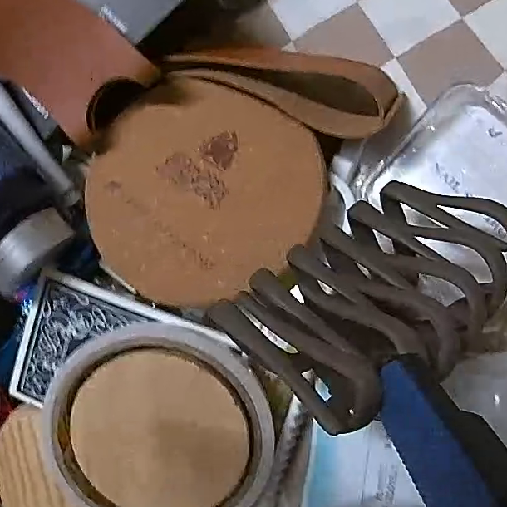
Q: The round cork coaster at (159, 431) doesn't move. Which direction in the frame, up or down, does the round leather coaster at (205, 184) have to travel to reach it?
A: down
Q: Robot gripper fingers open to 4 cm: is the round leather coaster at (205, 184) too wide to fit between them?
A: yes
